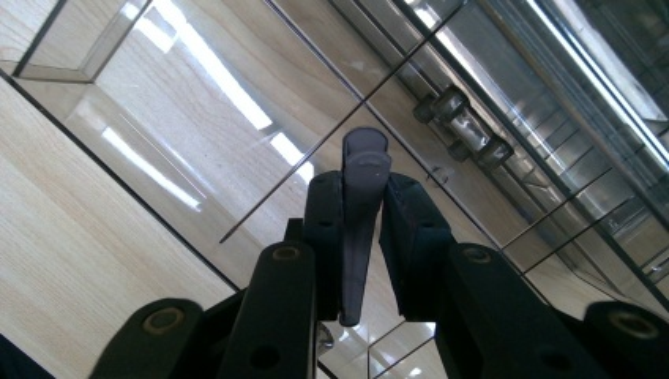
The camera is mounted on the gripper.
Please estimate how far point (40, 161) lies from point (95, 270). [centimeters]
About 6.8 cm
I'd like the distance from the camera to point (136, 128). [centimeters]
About 18.5 cm
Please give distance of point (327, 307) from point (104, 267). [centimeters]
About 18.2 cm
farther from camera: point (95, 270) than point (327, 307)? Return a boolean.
True
